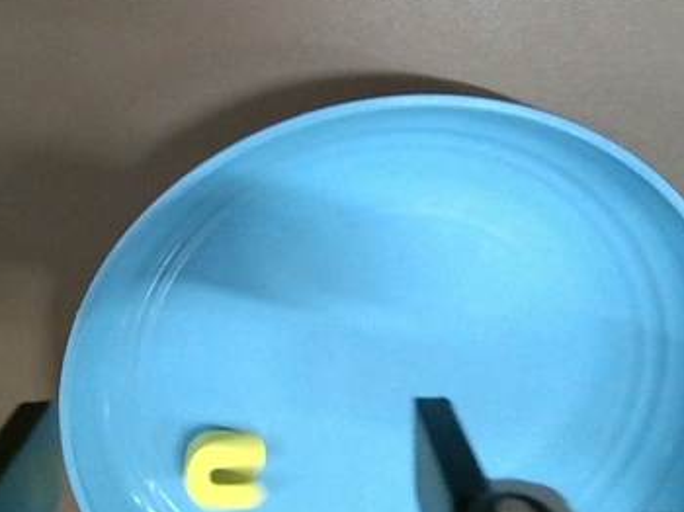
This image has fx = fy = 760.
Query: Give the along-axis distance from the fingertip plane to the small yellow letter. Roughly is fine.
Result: 7 cm
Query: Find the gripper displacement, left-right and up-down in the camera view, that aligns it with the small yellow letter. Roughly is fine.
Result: 1 cm left, 5 cm down
